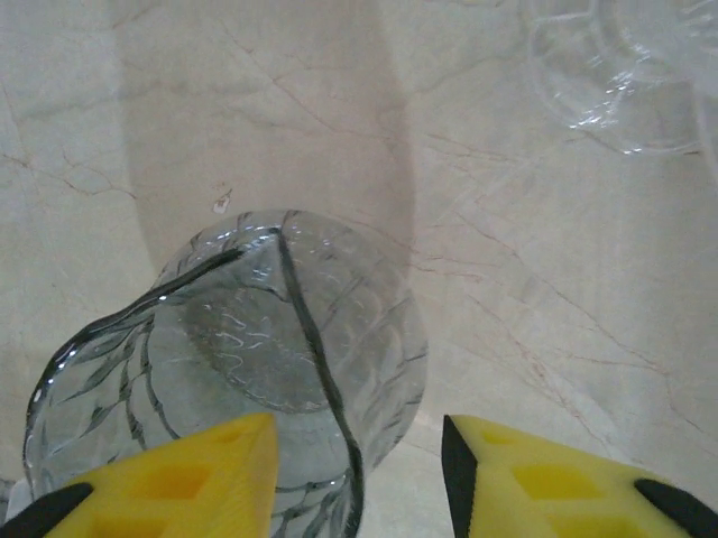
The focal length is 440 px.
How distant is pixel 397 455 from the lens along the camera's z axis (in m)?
0.19

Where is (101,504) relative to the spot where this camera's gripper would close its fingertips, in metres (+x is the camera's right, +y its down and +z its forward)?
(-0.035, -0.004, -0.034)

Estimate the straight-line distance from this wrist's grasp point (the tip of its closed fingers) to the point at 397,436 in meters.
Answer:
0.10

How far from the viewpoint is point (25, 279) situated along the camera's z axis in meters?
0.20

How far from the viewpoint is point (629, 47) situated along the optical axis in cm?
15.7

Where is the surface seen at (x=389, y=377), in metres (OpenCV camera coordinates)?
(0.015, 0.044, 0.183)

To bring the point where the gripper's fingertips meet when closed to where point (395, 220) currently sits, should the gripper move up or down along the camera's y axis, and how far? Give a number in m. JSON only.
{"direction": "up", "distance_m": 0.055}

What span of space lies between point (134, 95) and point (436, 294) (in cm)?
14.7

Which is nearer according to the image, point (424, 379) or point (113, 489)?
point (113, 489)

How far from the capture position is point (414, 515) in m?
0.19

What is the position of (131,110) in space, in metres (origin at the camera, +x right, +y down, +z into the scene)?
(-0.091, -0.066, 0.179)

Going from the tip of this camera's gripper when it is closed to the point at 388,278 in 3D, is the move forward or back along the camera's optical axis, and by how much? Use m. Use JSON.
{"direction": "forward", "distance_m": 0.086}

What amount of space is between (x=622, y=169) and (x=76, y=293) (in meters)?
0.23

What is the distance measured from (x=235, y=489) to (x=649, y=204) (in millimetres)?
172

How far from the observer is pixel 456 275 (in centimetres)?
17.6

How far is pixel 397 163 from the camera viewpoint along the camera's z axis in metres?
0.17

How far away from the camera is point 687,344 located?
17.1cm

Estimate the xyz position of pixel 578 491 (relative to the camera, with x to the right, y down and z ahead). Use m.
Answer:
(0.034, 0.034, 0.067)

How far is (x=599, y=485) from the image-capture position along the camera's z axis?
2.46 inches

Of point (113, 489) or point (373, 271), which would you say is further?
point (373, 271)

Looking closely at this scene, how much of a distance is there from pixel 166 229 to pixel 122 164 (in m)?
0.03

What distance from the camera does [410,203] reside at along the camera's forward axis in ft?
0.57

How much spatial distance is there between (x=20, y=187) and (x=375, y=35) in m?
0.16

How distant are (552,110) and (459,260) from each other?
0.214 ft
